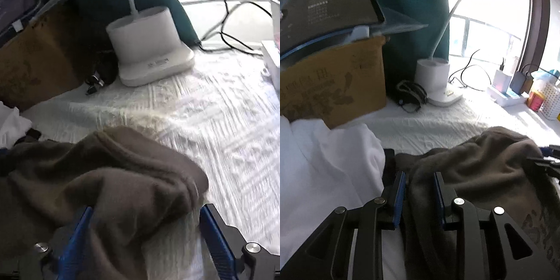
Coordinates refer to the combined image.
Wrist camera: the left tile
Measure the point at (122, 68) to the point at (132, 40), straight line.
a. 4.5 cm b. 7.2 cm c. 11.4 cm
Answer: a
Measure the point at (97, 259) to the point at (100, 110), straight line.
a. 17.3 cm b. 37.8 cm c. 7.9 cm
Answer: a
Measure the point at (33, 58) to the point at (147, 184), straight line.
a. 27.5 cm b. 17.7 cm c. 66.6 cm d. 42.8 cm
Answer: a
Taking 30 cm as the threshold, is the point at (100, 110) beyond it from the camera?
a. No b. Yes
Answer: a
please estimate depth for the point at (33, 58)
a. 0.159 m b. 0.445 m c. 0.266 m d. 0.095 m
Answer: c
